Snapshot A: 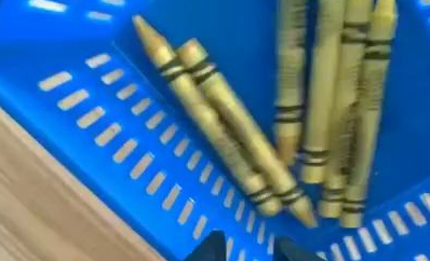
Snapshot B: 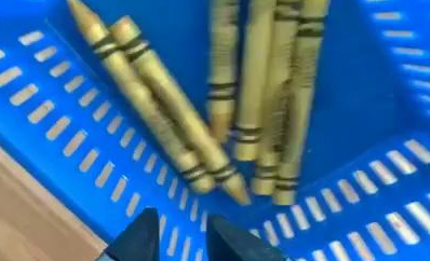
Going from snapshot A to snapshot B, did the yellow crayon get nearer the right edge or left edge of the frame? left edge
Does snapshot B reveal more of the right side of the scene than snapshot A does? yes
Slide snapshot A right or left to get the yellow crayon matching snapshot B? left
